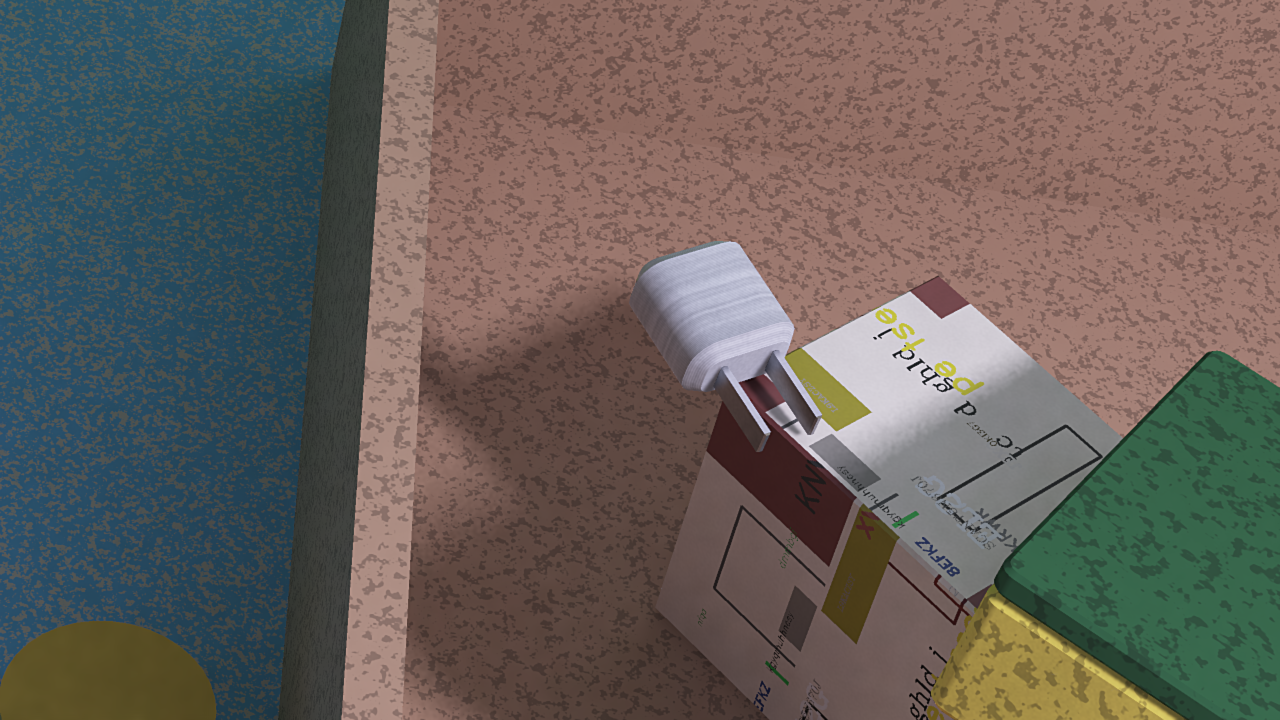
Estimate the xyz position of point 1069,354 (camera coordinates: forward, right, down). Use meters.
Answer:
(0.894, 0.105, -0.001)

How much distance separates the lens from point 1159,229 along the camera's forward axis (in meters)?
0.935

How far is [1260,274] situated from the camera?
36.63 inches

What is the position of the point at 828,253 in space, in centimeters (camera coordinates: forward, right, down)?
(90.1, 4.6, -2.6)

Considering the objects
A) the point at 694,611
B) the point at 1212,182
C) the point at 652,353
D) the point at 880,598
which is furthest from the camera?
the point at 1212,182

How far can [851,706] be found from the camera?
2.513 feet

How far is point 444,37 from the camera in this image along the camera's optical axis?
0.895 m

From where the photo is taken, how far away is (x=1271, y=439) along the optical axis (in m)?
0.721

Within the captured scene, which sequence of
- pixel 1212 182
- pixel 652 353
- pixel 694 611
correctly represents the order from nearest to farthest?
1. pixel 694 611
2. pixel 652 353
3. pixel 1212 182

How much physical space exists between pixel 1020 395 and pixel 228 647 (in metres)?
0.176

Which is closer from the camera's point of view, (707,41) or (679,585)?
(679,585)

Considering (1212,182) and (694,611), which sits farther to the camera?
(1212,182)

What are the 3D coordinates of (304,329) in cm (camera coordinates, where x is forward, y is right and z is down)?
(84.8, -7.8, -0.7)

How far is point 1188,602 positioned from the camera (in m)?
0.664

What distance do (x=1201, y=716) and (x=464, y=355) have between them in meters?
0.258

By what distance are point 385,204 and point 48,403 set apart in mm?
143

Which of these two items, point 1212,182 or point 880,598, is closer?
point 880,598

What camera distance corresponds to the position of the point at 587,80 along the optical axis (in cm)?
90.5

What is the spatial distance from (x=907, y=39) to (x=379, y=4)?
0.170m

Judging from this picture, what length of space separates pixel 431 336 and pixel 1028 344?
5.89 inches

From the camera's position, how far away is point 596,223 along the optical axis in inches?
35.08

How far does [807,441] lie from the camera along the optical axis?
74.8 cm

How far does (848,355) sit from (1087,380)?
0.136 m
